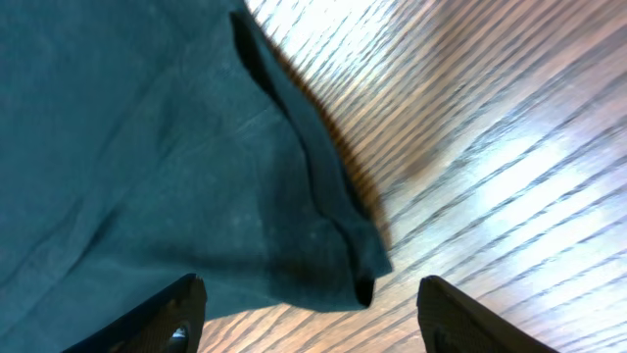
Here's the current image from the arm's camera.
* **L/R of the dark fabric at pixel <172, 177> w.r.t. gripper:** Left
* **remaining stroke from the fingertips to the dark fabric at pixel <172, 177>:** 0.059 m
